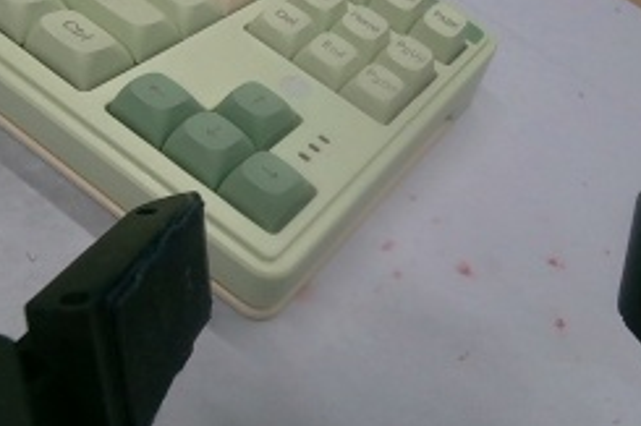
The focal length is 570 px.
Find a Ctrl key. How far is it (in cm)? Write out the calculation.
Location: (69, 43)
Edges: (60, 75), (96, 27)
Apparent size = sqrt((96 - 60)^2 + (75 - 27)^2) = 60 px
True size: about 1.7 cm
Distance from the camera = focal length * true size / apparent size = 570 * 1.7 / 60 = 16.1 cm
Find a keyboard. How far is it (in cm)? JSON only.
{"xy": [197, 45], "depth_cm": 17.5}
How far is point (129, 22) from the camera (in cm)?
16.1
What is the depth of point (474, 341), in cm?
17.4
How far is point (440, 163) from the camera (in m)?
0.220
